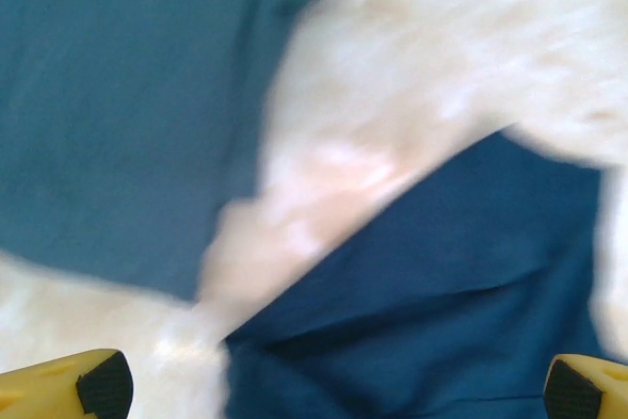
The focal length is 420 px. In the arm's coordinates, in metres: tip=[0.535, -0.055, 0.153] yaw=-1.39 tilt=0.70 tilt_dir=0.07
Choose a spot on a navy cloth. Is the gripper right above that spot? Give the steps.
Navy cloth: pixel (401, 358)
Where the gripper would land: (311, 345)
Offset right in the picture ≈ 0.047 m
Offset up in the picture ≈ -0.006 m
Picture right, in the arm's axes = (cos(yaw), sin(yaw)) = (cos(-1.39), sin(-1.39)) = (0.180, -0.984)
Picture up, in the arm's axes = (-sin(yaw), cos(yaw)) = (0.984, 0.180)
Move = offset right × picture right + offset up × picture up = 0.047 × (0.180, -0.984) + (-0.006) × (0.984, 0.180) = (0.003, -0.047) m
Target = tip + move = (0.535, -0.055) + (0.003, -0.047) = (0.538, -0.102) m
Length of the move = √(0.003² + (-0.047)²) = 0.047 m
Lined up (within 0.02 m)? 0.047 ≥ 0.02, so no
